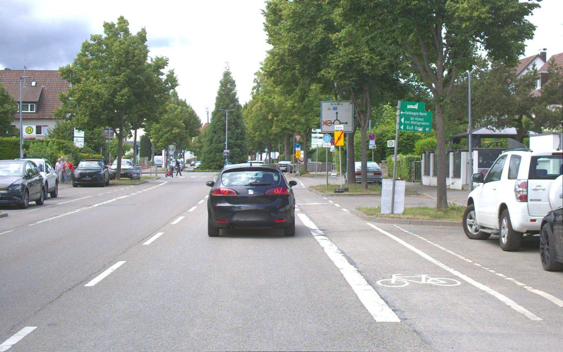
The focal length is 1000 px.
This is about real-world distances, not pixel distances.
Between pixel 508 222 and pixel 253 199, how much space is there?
475cm

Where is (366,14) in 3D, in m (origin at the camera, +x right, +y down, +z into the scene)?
(2.16, -3.90, 24.95)

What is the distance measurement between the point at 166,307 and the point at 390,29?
17.9 metres

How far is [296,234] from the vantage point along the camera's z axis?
63.1ft

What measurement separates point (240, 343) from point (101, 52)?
205ft

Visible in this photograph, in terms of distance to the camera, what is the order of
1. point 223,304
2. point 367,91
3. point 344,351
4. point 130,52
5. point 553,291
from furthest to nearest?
1. point 130,52
2. point 367,91
3. point 553,291
4. point 223,304
5. point 344,351

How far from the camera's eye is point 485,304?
10.5 meters

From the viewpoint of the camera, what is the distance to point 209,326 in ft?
30.6

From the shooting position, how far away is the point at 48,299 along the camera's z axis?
1099 cm

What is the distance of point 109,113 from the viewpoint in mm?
66612

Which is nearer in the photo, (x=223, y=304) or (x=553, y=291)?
(x=223, y=304)

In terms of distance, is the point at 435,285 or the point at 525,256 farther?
the point at 525,256

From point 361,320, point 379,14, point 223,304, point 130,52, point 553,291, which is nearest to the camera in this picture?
point 361,320

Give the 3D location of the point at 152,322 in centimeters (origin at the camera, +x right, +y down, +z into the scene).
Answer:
(-119, 139, 940)

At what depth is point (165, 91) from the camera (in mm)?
69692

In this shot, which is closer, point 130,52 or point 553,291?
point 553,291

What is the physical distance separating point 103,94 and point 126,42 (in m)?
4.19

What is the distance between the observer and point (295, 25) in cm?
4302

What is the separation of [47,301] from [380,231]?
1144 centimetres

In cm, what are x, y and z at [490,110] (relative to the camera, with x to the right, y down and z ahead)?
(844, -247, 4031)

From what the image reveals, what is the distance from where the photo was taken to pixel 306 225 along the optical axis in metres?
23.3

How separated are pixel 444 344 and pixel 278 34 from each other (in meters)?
43.2

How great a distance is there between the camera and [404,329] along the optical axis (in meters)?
9.05
